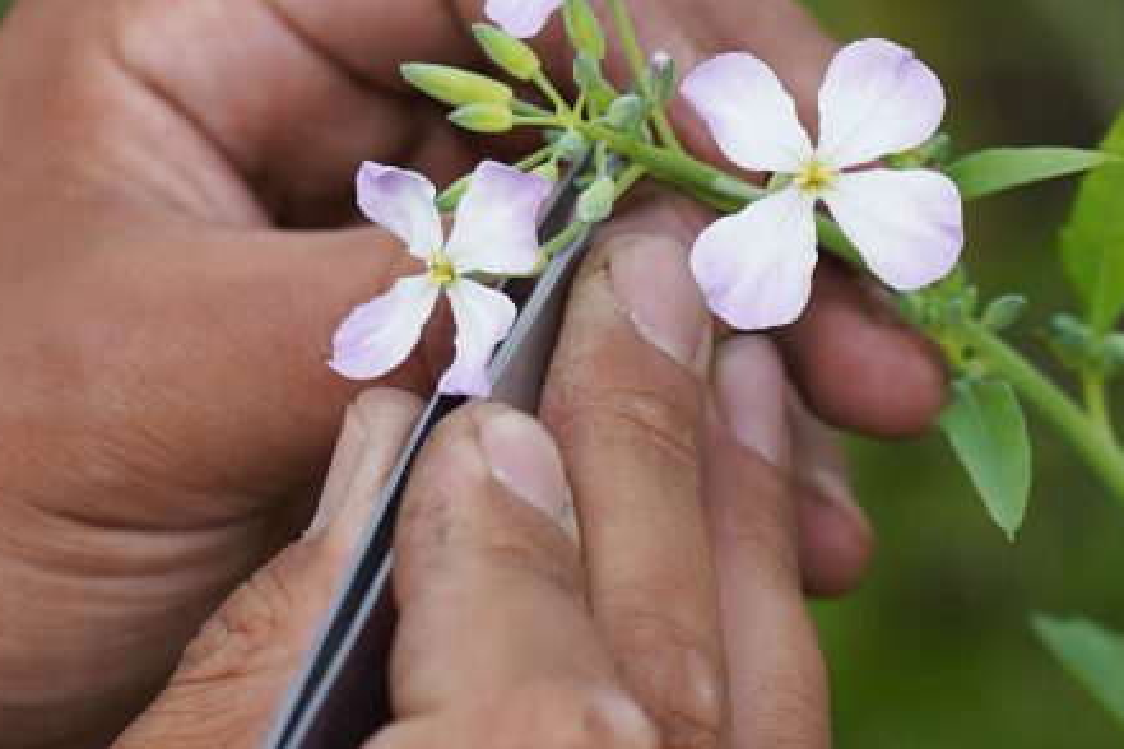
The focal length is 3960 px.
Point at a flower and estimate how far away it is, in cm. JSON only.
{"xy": [824, 171], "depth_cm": 42.9}
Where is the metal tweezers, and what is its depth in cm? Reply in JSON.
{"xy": [332, 714], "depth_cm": 40.8}
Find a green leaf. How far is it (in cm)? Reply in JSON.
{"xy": [1122, 212], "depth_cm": 45.9}
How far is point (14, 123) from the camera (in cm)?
53.4
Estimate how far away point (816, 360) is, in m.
0.476
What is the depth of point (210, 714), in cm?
42.5
